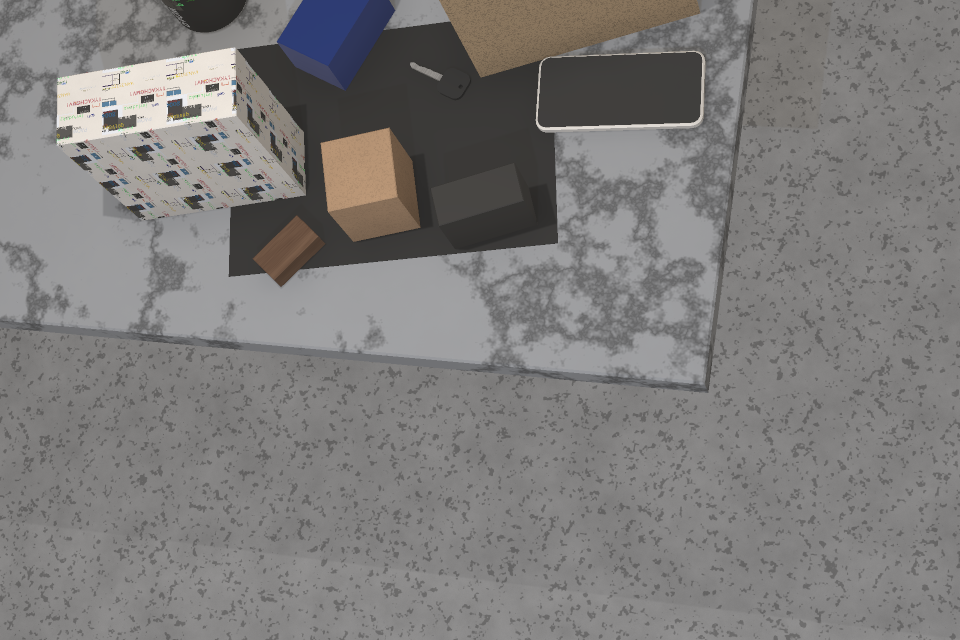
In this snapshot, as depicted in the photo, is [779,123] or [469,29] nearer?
[469,29]

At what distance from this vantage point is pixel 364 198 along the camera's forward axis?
1.503 m

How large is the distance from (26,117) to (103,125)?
0.261 metres

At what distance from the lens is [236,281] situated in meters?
1.591

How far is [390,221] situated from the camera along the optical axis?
60.75 inches

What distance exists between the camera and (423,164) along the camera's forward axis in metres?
1.583

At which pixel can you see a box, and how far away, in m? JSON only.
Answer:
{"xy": [370, 185], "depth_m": 1.505}

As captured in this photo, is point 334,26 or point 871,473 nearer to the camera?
point 334,26

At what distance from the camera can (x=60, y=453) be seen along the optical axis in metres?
2.368

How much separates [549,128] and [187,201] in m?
0.327

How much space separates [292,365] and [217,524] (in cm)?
22.4

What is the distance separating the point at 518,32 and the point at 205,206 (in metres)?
0.321

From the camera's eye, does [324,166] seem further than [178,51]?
No

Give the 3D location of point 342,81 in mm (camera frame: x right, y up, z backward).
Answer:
(-123, 213, -1610)

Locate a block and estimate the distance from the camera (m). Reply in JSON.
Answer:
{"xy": [289, 251], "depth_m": 1.565}

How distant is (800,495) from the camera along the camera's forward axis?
212.6 centimetres

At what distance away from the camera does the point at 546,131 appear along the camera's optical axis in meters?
1.561

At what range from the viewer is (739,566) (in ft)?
6.945

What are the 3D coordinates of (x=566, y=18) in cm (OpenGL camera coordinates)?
(7.3, 25.6, -152.8)
